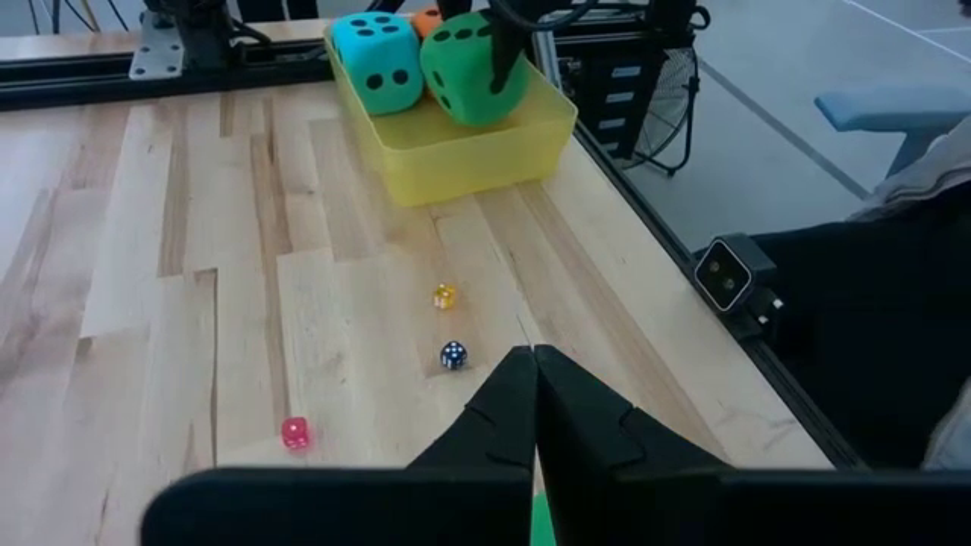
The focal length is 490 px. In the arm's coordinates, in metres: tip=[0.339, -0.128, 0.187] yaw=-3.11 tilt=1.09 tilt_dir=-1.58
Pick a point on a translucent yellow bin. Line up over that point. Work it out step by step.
Translucent yellow bin: pixel (440, 160)
Going straight down, the gripper lands: below the image
Gap right in the image ≈ -0.040 m
Gap up in the image ≈ 0.296 m
Image right, in the arm's axes = (cos(yaw), sin(yaw)) = (cos(-3.11), sin(-3.11)) = (-1.000, -0.032)
Image up, in the arm's axes = (-sin(yaw), cos(yaw)) = (0.032, -1.000)
Move = gap right × image right + gap up × image up = -0.040 × (-1.000, -0.032) + 0.296 × (0.032, -1.000) = (0.049, -0.295) m
New position = tip + move = (0.339, -0.128) + (0.049, -0.295) = (0.388, -0.423) m
Length of the move = √(0.049² + (-0.295)²) = 0.299 m
Lined up before moving (within 0.02 m)? 0.299 ≥ 0.02, so no
